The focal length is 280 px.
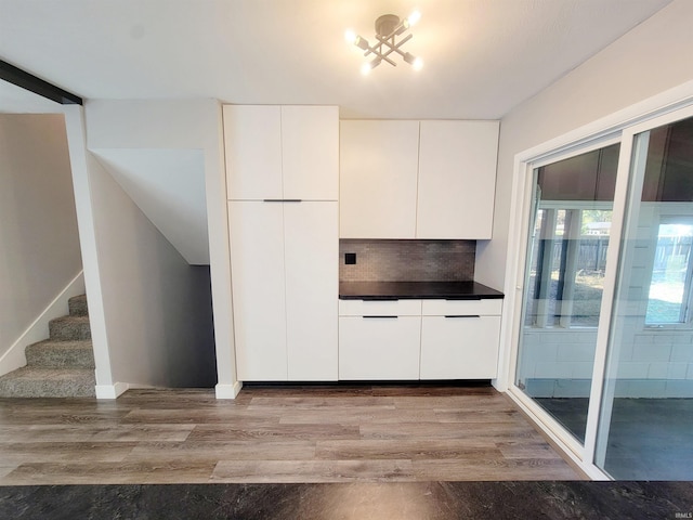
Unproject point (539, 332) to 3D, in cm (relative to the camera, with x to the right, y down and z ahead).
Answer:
(155, 58, 225)

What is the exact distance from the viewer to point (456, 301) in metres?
2.44

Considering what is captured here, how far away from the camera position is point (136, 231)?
2.70 meters

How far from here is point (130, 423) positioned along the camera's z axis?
6.92ft

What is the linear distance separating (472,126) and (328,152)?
1.33m

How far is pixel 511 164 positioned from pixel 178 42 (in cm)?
244

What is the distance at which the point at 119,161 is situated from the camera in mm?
2258

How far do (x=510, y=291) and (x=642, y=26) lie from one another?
5.70 feet

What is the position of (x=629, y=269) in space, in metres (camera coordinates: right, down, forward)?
(1.50, 0.05, 1.49)

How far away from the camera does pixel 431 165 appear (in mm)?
2533

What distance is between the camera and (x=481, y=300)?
8.02 feet

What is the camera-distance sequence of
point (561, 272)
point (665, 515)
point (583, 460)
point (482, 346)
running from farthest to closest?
point (482, 346)
point (561, 272)
point (583, 460)
point (665, 515)

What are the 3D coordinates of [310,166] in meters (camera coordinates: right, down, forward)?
(-0.29, -0.76, 2.28)

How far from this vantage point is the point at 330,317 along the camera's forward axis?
96.4 inches

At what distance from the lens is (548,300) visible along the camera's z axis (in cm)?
217

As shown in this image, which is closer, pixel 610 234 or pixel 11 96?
pixel 610 234

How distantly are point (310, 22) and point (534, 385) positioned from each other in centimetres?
289

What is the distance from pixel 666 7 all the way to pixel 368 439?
2.77 meters

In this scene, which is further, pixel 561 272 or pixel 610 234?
pixel 561 272

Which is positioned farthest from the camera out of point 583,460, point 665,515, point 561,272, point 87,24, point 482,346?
point 482,346

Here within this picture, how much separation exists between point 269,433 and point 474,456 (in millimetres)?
1394

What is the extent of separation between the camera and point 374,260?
2943mm

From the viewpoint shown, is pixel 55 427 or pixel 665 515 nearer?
pixel 665 515
